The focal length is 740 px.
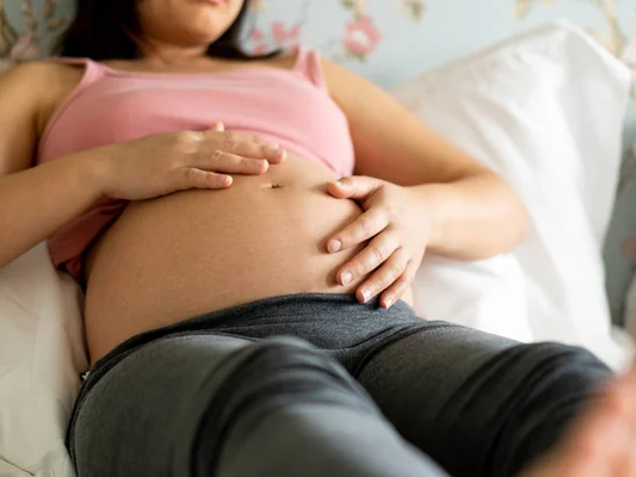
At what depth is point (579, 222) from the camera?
48.1 inches

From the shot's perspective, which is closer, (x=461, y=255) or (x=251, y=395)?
(x=251, y=395)

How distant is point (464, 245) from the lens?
99 cm

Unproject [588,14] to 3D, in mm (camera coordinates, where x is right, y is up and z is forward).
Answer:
(520, 430, 1413)

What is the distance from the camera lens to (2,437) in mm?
747

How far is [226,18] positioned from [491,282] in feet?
1.78

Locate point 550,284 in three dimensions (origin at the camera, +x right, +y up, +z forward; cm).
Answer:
(37, -7, 117)

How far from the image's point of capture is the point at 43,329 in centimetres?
84

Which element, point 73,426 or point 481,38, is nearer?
point 73,426

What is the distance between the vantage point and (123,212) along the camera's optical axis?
89cm

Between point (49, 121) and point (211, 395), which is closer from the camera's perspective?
point (211, 395)

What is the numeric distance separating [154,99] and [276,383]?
58 centimetres

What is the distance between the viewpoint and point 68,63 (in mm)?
1061

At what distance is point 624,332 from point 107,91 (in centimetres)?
98

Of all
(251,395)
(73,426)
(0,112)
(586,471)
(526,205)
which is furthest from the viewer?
(526,205)

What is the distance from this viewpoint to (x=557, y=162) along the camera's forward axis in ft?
4.02

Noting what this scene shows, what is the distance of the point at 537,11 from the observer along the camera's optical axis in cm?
140

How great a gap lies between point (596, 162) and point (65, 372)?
0.94 meters

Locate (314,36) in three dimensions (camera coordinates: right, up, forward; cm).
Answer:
(-1, 36, 133)

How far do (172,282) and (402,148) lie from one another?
0.46 metres

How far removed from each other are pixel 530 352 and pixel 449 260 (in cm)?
47

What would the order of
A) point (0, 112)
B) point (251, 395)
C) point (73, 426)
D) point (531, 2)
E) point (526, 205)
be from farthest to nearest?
point (531, 2), point (526, 205), point (0, 112), point (73, 426), point (251, 395)

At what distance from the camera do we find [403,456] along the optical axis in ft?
1.37
